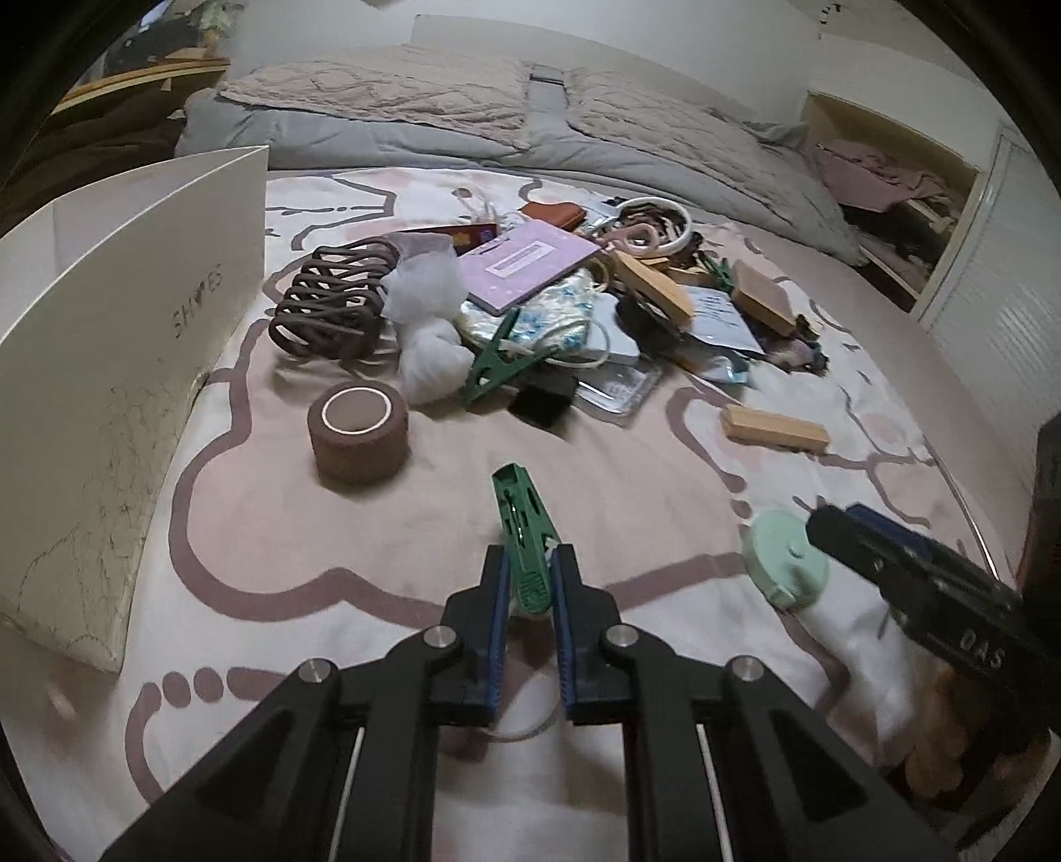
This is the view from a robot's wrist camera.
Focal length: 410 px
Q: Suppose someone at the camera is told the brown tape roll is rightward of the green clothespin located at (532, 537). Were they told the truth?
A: no
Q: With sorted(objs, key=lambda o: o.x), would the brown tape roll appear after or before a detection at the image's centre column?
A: before
